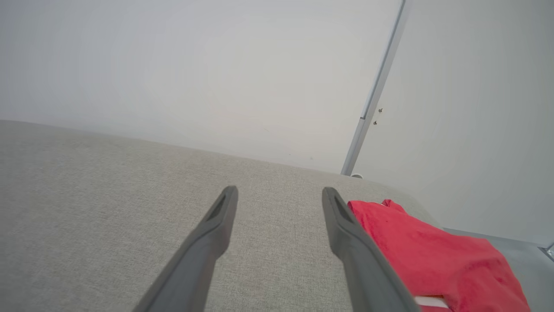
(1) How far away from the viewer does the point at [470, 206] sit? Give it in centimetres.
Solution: Estimated at 75.3 centimetres.
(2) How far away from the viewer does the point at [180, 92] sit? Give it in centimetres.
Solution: Estimated at 57.7 centimetres.
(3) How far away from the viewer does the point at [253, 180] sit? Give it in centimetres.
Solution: Estimated at 37.3 centimetres.
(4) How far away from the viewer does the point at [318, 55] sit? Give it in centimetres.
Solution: Estimated at 52.8 centimetres.
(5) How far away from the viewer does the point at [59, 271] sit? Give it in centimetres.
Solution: Estimated at 19.1 centimetres.
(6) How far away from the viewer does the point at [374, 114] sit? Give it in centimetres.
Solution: Estimated at 60.4 centimetres.
